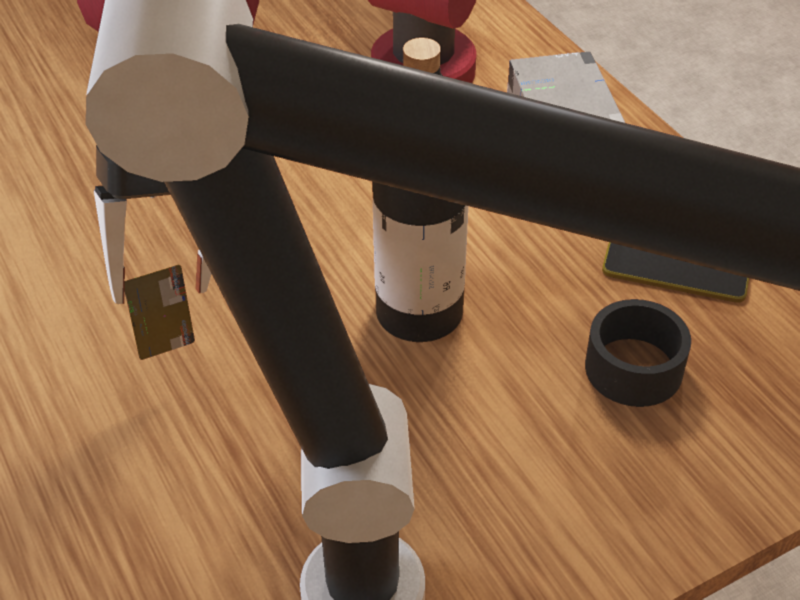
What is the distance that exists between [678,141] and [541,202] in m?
0.073

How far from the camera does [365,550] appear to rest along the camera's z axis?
86.4 cm

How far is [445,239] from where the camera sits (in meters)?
1.075

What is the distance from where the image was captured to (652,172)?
0.561 meters

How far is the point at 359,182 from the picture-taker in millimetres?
1332

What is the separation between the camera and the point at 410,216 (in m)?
1.048

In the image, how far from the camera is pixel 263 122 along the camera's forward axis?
1.855 ft

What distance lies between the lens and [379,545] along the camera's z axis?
2.845 feet

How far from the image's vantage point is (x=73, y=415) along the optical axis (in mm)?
1107

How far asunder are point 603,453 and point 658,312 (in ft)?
0.498

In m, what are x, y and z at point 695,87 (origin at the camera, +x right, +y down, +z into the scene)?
(0.698, -0.502, 2.815)

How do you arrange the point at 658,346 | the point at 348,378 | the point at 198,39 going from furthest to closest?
the point at 658,346 > the point at 348,378 > the point at 198,39

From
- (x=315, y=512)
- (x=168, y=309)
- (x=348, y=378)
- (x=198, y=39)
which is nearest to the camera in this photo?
(x=198, y=39)

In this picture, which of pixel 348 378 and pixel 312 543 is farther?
pixel 312 543

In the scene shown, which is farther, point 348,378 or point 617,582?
point 617,582

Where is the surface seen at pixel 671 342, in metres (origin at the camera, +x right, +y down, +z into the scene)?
(0.259, 0.040, 1.136)

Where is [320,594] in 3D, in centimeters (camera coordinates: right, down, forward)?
(-6.3, 23.2, 93.8)

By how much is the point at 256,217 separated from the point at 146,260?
647 mm

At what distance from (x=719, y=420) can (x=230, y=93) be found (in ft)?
2.276

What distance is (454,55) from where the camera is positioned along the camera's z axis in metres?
1.439

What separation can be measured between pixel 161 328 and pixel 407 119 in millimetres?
581

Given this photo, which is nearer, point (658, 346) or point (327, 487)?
point (327, 487)

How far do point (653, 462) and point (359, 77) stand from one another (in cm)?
61.3
